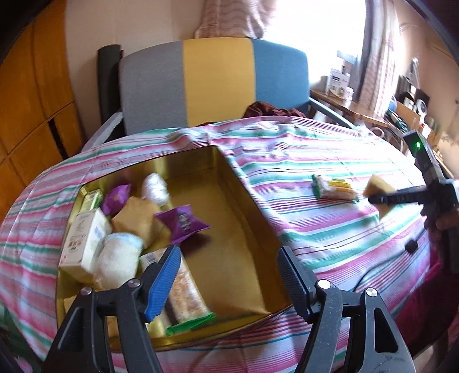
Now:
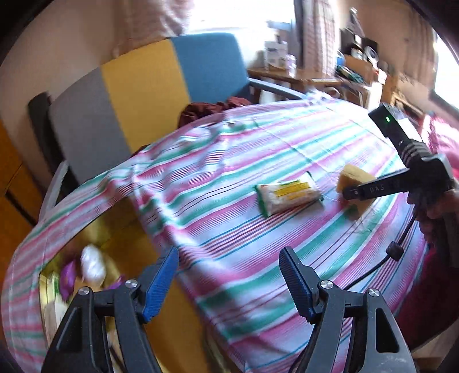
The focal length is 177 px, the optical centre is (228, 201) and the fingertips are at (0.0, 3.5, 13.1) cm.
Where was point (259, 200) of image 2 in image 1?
[314, 185]
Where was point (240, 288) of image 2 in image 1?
[296, 236]
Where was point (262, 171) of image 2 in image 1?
[317, 169]
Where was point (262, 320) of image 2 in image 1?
[310, 264]
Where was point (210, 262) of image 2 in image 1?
[275, 213]
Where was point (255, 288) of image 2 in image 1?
[306, 240]
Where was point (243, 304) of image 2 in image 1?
[298, 247]
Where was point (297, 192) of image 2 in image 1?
[343, 188]
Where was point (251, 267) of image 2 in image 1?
[304, 227]
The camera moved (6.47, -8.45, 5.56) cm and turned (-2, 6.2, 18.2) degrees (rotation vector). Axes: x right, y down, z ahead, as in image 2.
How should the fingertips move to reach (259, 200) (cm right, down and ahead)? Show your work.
Same point in image 1: (314, 185)
Lens distortion: too large to triangulate
Estimated depth ≈ 27.5 cm
Right of the camera = (x − centre x) × depth ÷ focal length = (259 − 228) × 27.5 ÷ 177 = 4.8 cm
Down from the camera = (y − centre y) × depth ÷ focal length = (200 − 201) × 27.5 ÷ 177 = -0.2 cm
From the fingertips = (right, down, depth) − fingertips = (4.8, -0.2, 27.5) − (0.0, 3.5, 13.1) = (4.8, -3.7, 14.4) cm
Would closing now pinch that exact spot? no
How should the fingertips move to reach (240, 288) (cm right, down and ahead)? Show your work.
Same point in image 1: (296, 236)
Lens distortion: too large to triangulate
Estimated depth ≈ 17.8 cm
Right of the camera ≈ 1.3 cm
Down from the camera ≈ 9.7 cm
From the fingertips = (right, down, depth) − fingertips = (1.3, 9.7, 17.8) − (0.0, 3.5, 13.1) = (1.3, 6.2, 4.7) cm
Would closing now pinch that exact spot? no
